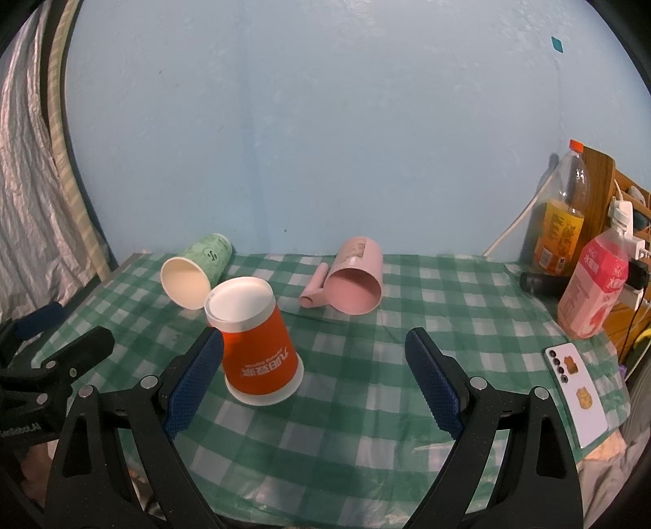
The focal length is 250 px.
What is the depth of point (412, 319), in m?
0.31
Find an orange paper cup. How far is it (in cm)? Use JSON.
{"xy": [263, 366], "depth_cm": 19.9}
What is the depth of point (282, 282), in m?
0.39
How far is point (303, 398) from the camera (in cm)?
22.5
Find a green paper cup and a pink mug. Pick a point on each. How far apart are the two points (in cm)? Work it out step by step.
Green paper cup: at (188, 276), depth ≈ 37.0 cm
Pink mug: at (351, 287), depth ≈ 34.8 cm
Gap across the image ≈ 25.6 cm
Depth gap = 37.0 - 34.8 = 2.2 cm
Straight-line distance = √(gap across the image² + depth gap²) = √(25.6² + 2.2²) = 25.7 cm
